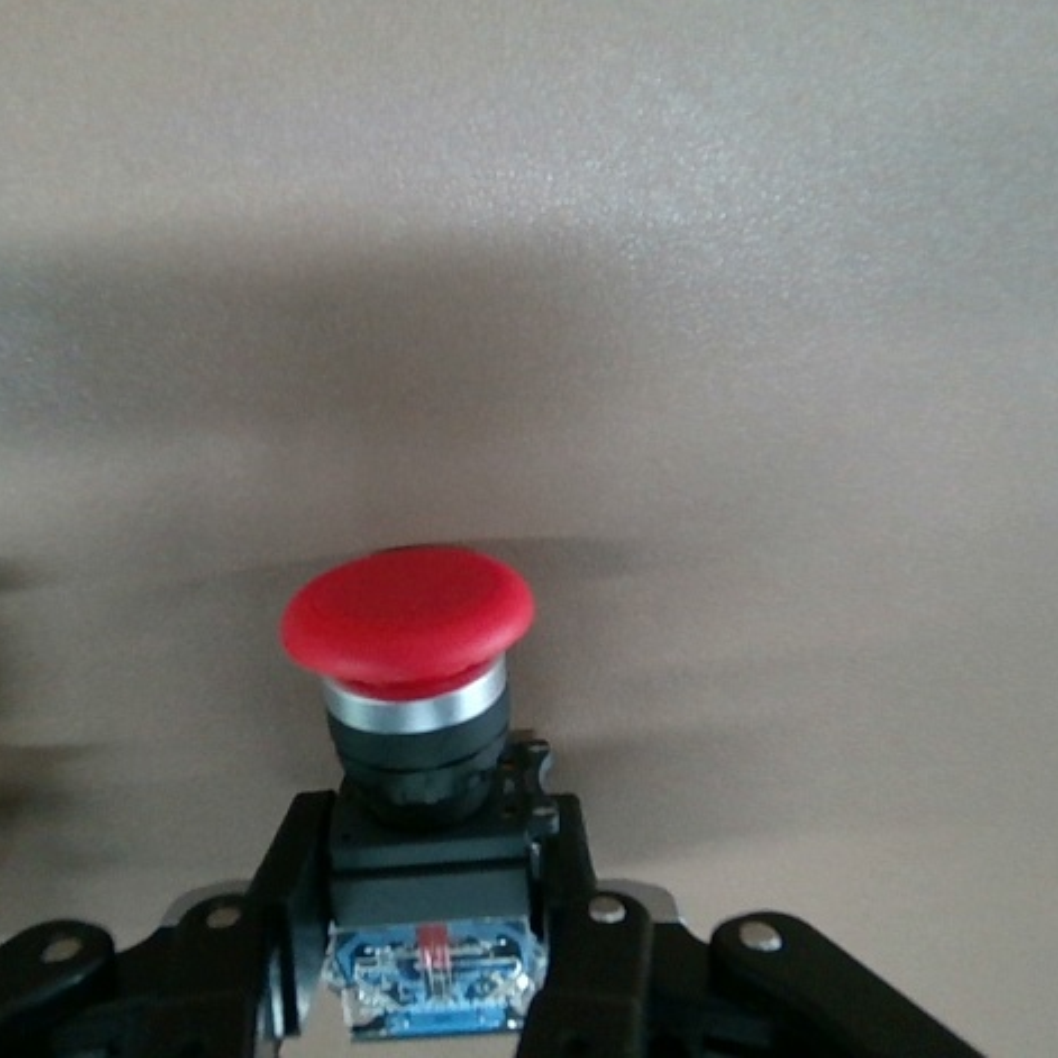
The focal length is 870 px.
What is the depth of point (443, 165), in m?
0.135
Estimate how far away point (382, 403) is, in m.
0.145
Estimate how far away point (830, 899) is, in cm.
17.3
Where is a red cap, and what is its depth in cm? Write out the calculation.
Pixel: (400, 621)
Opposite edges: (285, 644), (531, 603)
Span in the image = √((531 − 285)² + (644 − 603)²) = 249 px
Actual span ≈ 3.9 cm
Depth = focal length × actual span ÷ span in the image = 870 × 3.9 ÷ 249 = 13.6 cm
